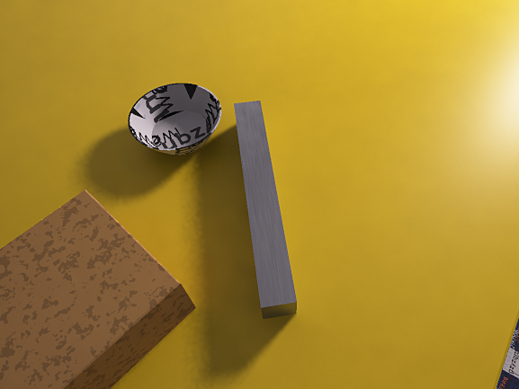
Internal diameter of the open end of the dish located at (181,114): 6.5 centimeters
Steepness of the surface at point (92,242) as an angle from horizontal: 0°
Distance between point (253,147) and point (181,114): 8.1 centimeters
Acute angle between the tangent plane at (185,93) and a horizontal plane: 59°
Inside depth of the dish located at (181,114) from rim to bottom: 1.7 centimeters
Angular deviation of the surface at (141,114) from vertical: 31°
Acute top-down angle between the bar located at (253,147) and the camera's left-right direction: 83°
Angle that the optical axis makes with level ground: 56°
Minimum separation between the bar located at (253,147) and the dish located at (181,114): 0.9 centimeters
